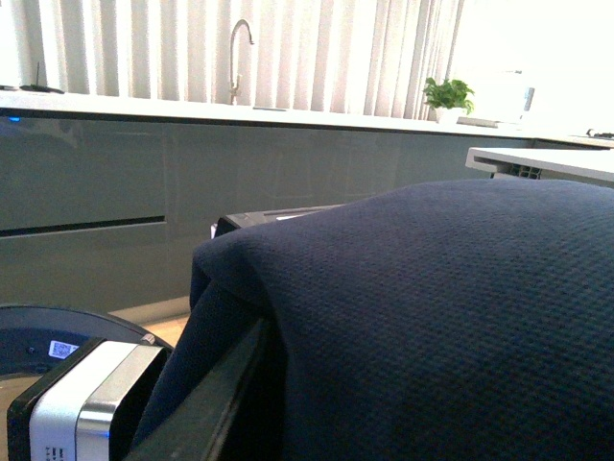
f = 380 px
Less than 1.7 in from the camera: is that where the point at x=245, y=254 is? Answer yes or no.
no
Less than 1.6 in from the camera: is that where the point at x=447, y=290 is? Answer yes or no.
no
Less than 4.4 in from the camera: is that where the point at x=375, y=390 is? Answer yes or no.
yes
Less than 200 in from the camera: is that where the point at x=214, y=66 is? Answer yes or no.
yes
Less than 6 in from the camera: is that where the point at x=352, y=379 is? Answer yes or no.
yes
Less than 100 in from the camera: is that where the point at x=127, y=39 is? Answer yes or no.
yes
